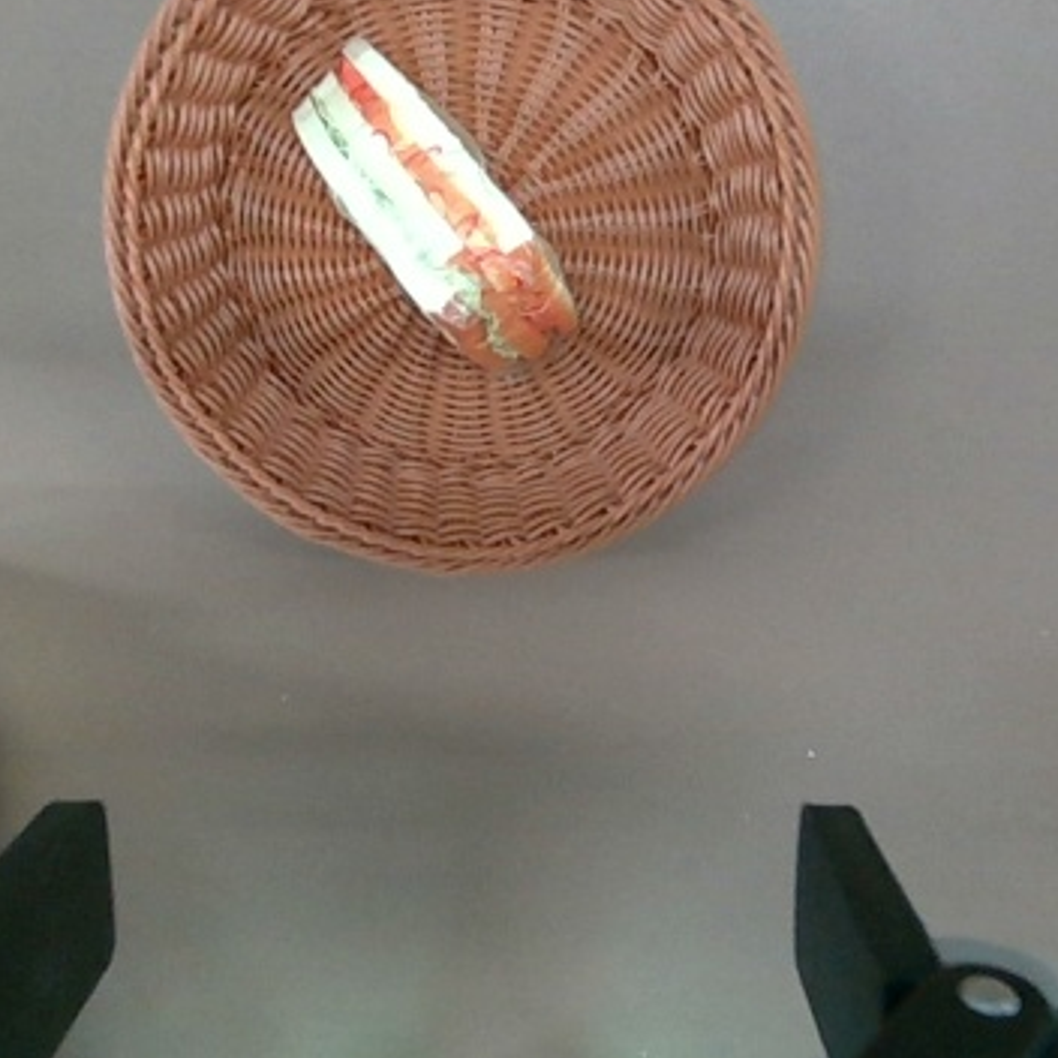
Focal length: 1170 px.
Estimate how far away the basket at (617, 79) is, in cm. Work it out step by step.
Real size ≈ 29.1 cm
Opposite edges: (106, 211), (819, 211)
Size in pixels = 819 - 106 = 713 px
Distance from the camera = focal length * real size / size in pixels = 1170 * 29.1 / 713 = 47.8 cm
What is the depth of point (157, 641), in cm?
59.4
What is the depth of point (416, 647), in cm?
59.3
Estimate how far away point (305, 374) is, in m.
0.540
